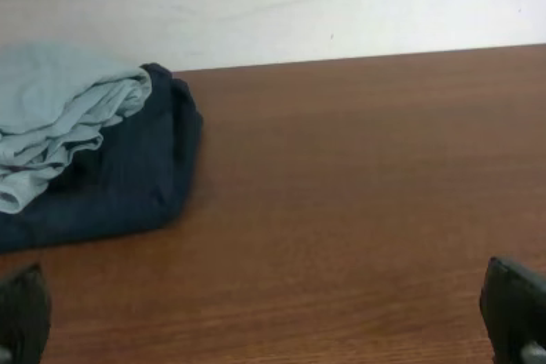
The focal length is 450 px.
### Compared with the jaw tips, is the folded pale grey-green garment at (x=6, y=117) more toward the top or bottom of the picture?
The folded pale grey-green garment at (x=6, y=117) is nearer the top of the picture than the jaw tips.

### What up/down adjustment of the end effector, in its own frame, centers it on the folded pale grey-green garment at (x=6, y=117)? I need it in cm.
The up/down move of the end effector in its own frame that lines it up with the folded pale grey-green garment at (x=6, y=117) is 7.0 centimeters down.

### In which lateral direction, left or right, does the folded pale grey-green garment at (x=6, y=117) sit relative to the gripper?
To reach the folded pale grey-green garment, the hand has to go left.

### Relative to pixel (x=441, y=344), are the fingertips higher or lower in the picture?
The fingertips are higher in the picture.

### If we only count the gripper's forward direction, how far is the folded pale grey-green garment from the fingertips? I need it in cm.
Ignoring sideways offset, the folded pale grey-green garment is ahead of the fingertips along the tool axis by 23.2 centimeters.

